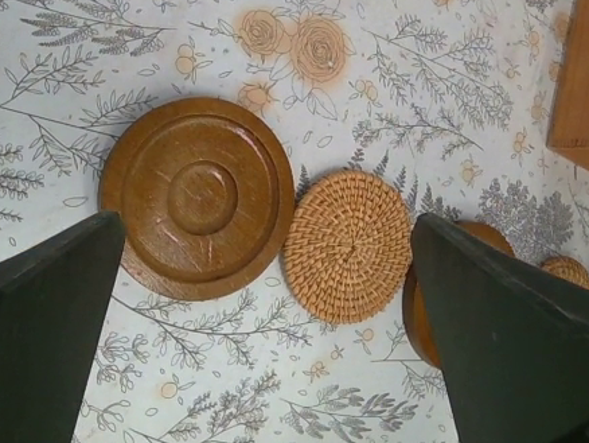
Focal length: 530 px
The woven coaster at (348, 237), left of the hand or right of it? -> right
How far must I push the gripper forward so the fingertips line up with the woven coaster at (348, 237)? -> approximately 91 mm
